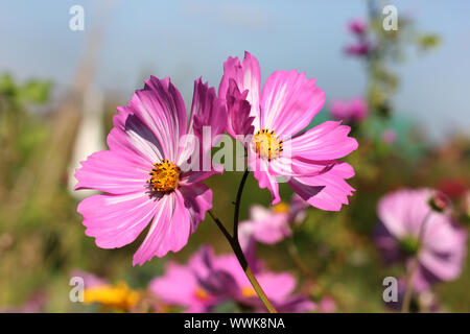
The estimate for the length of the pink and white petal at (203, 124) is 3.7 centimetres.
Based on the photo, the length of the pink cosmos flower at (150, 170) is estimated at 8.7 centimetres.
The direct distance between the pink cosmos flower at (150, 170) and the pink and white petal at (203, 124) works out to 4.2 centimetres.
The pink and white petal at (203, 124) sits 31.1 centimetres from the camera.
Relative to the camera, the pink cosmos flower at (150, 170) sits at a depth of 33.7 centimetres.
